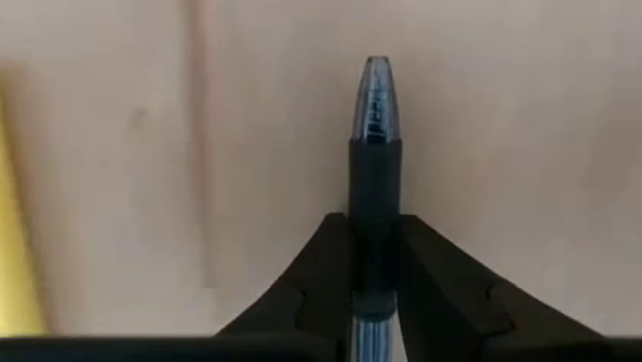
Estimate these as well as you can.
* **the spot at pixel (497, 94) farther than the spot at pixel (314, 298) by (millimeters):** 39
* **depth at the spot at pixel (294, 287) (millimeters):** 71
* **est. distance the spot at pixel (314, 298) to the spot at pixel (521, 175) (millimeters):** 66
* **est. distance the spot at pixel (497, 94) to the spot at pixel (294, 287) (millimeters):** 65
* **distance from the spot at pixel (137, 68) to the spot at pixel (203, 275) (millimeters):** 51
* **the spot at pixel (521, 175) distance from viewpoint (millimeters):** 112
